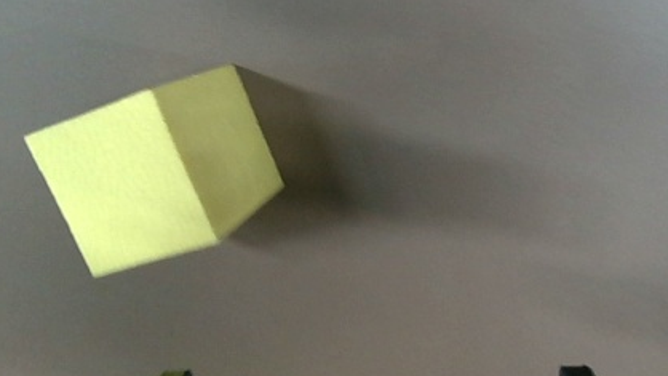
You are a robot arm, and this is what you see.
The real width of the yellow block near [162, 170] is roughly 5.7 cm.
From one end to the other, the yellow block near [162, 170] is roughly 8.2 cm.
